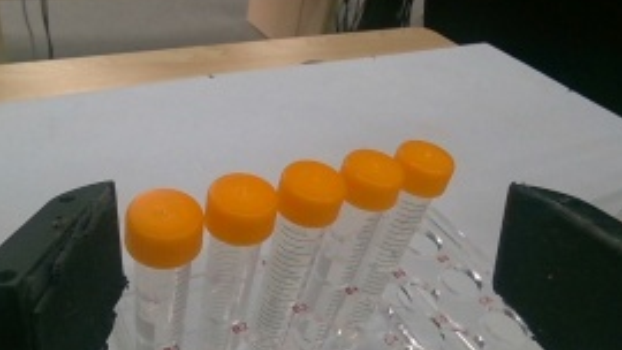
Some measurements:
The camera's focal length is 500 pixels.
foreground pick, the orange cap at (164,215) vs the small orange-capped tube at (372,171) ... The orange cap
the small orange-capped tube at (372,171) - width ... 19 millimeters
